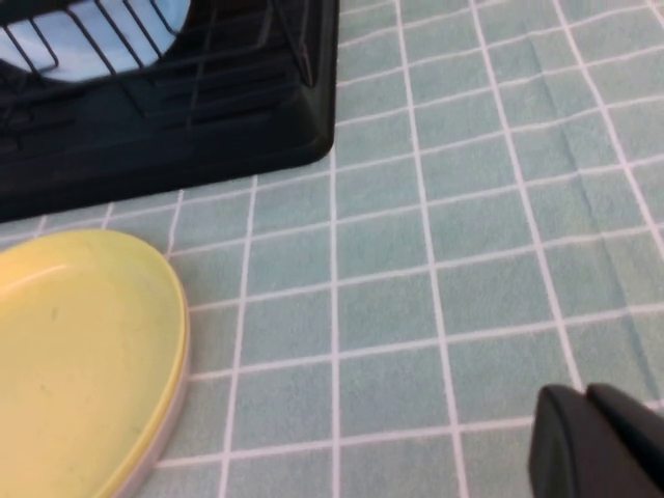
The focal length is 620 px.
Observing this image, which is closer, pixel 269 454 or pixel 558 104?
pixel 269 454

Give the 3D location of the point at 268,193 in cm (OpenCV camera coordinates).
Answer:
(-2.5, -2.8, 27.8)

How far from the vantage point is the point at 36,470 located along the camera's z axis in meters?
0.22

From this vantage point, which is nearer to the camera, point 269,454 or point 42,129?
point 269,454

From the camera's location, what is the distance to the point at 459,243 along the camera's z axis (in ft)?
0.78

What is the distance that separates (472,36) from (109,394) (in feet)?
0.76

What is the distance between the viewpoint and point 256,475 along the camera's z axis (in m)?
0.20

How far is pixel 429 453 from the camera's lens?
0.634 ft

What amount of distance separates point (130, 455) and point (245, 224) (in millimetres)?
109

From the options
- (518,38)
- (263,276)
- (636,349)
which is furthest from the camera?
(518,38)

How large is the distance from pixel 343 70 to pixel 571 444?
0.26 m

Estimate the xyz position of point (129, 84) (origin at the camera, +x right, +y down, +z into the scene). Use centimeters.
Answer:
(-9.2, -8.1, 29.7)

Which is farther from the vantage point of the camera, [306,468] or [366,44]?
[366,44]

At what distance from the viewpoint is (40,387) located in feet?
0.79

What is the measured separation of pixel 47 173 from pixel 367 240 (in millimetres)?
154

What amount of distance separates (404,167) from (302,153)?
4.6 centimetres

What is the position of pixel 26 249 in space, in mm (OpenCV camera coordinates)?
(-131, -3, 278)

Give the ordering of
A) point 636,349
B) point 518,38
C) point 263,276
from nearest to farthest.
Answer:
1. point 636,349
2. point 263,276
3. point 518,38

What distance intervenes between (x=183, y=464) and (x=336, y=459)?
0.05 metres

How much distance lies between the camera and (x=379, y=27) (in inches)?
13.04

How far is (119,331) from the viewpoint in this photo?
0.25 meters

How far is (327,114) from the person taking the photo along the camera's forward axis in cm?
28.8

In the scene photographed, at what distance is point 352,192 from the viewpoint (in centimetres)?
26.6
